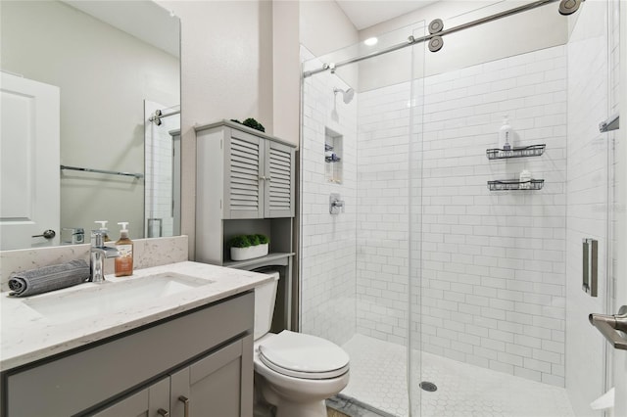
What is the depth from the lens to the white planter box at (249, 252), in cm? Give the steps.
Edge pixels: (230, 254), (268, 250)
Real size across the line of sight ≈ 22.5 cm
Size in the image = √((268 − 230)² + (254 − 250)²) = 38 px
Focal length ≈ 290 px
Depth = focal length × real size / size in the image = 290 × 22.5 / 38 = 171.7 cm
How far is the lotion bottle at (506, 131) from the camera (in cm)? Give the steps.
Edge pixels: (506, 116), (506, 150)
Real size across the line of sight ≈ 24.3 cm
Size in the image = 150 − 116 = 34 px
Depth = focal length × real size / size in the image = 290 × 24.3 / 34 = 207.3 cm
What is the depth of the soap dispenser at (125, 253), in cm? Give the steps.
Edge pixels: (124, 221), (124, 276)
Real size across the line of sight ≈ 22.8 cm
Size in the image = 276 − 221 = 55 px
Depth = focal length × real size / size in the image = 290 × 22.8 / 55 = 120.2 cm
